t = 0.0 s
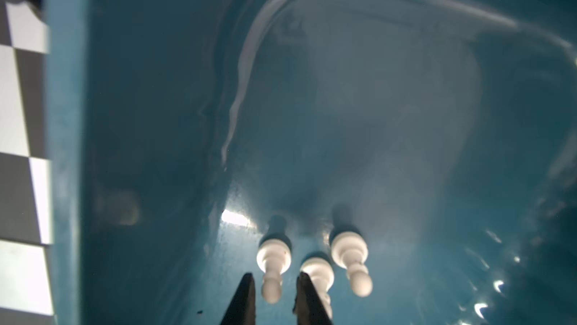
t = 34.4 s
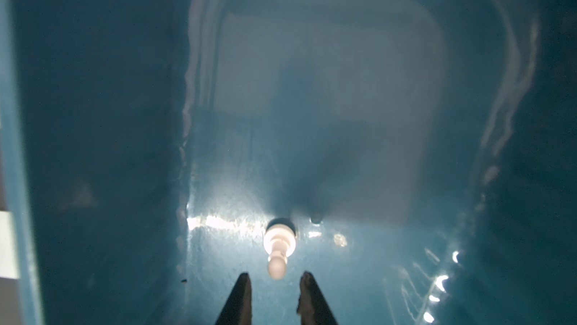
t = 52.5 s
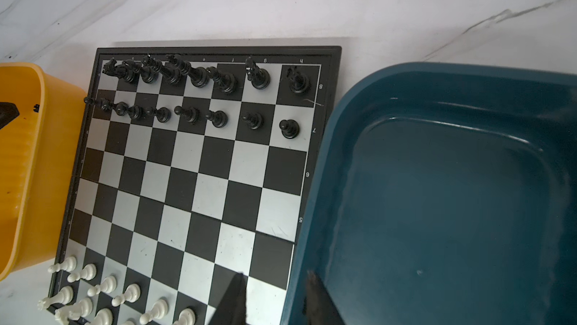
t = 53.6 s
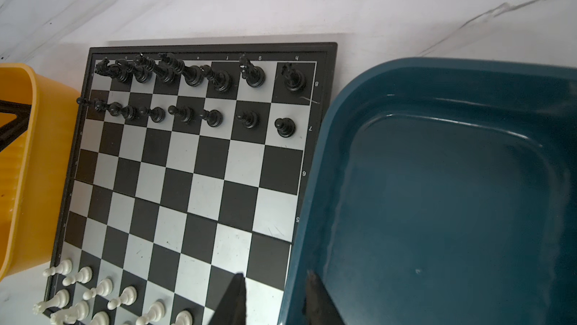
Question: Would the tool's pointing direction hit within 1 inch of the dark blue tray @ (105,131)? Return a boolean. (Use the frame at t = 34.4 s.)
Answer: False

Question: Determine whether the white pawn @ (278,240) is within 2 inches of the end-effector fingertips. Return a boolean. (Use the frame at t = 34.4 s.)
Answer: True

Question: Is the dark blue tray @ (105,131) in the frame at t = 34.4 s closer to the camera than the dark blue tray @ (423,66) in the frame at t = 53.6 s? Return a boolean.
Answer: True

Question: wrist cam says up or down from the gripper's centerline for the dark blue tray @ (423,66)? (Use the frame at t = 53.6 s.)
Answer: Up.

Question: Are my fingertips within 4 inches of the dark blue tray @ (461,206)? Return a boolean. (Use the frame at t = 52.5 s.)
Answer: False

